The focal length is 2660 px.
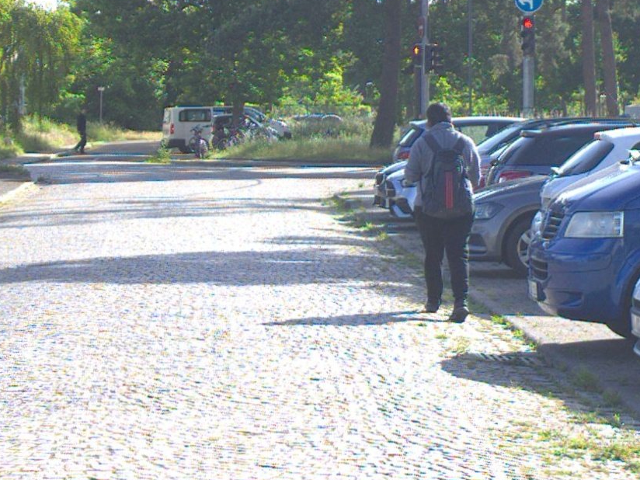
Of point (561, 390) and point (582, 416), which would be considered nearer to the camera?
point (582, 416)

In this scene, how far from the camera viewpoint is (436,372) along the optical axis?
16540mm

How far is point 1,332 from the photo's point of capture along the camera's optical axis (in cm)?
1836

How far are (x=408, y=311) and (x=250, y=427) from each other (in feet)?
24.5

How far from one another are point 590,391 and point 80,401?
3.40 metres

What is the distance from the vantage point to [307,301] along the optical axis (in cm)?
2153

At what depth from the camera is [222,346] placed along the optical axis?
1758 centimetres

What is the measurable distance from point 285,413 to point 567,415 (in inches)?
64.0

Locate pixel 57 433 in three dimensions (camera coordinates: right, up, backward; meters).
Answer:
(-1.26, -0.92, -12.74)

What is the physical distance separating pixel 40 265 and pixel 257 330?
7977 millimetres

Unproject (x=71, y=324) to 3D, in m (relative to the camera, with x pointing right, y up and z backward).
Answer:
(-1.75, -0.59, -18.77)

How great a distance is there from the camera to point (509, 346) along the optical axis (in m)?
18.8

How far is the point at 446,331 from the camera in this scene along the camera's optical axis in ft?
63.9

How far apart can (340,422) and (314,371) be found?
8.04 ft

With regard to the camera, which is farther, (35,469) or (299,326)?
(299,326)

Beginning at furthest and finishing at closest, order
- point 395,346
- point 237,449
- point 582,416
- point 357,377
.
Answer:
1. point 395,346
2. point 357,377
3. point 582,416
4. point 237,449

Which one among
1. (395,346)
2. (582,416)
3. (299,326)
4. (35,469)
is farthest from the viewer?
(299,326)

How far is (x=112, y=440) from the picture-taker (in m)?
12.4

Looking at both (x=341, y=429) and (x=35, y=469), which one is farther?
(x=341, y=429)

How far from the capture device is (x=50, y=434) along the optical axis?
12677 millimetres

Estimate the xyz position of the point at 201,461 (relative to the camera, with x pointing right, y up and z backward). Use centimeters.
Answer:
(-52, -97, -1174)

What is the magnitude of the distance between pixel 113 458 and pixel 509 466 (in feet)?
5.85

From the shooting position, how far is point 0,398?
14174 millimetres
